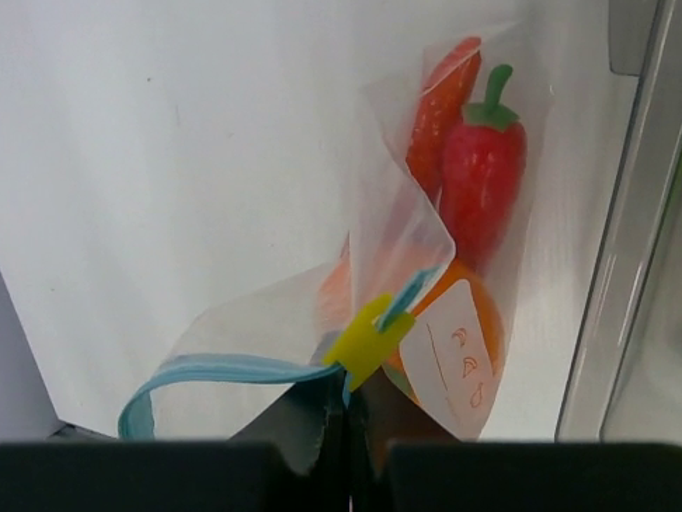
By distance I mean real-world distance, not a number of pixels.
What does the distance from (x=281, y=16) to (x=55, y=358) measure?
1.549ft

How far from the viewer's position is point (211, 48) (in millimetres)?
339

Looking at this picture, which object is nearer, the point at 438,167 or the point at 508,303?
the point at 438,167

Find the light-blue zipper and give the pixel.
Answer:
(221, 371)

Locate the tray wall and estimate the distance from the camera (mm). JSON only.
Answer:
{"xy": [599, 284], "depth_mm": 180}

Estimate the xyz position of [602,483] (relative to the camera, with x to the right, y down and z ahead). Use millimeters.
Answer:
(16, 13, 32)

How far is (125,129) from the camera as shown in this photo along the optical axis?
406 mm

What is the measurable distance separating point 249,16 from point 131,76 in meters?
0.115

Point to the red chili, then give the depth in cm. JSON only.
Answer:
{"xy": [480, 164], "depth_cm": 24.4}

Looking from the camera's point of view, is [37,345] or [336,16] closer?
[336,16]

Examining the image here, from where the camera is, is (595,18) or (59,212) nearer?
(595,18)

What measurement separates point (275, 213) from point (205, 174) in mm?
62

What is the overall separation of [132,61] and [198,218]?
0.374ft

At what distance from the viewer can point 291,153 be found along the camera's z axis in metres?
0.334

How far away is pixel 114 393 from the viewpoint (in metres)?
0.553

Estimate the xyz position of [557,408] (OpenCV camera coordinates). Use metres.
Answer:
(0.119, 0.084, 0.296)

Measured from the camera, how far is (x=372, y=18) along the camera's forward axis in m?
0.279

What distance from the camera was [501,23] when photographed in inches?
9.75

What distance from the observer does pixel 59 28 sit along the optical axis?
40.8 centimetres

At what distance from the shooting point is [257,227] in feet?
1.214
